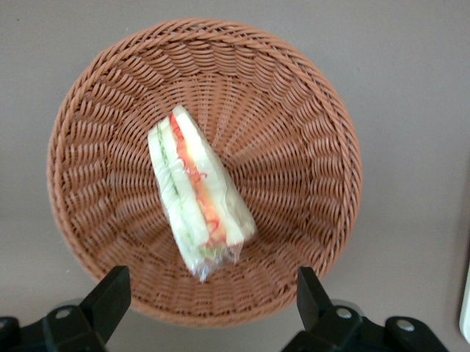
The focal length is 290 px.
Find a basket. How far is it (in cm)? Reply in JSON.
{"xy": [308, 110], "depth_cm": 26.5}
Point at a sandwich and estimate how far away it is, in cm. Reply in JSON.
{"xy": [198, 192], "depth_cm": 21.8}
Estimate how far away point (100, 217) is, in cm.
29.2
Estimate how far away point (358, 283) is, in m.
0.34
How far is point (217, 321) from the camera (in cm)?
28.6
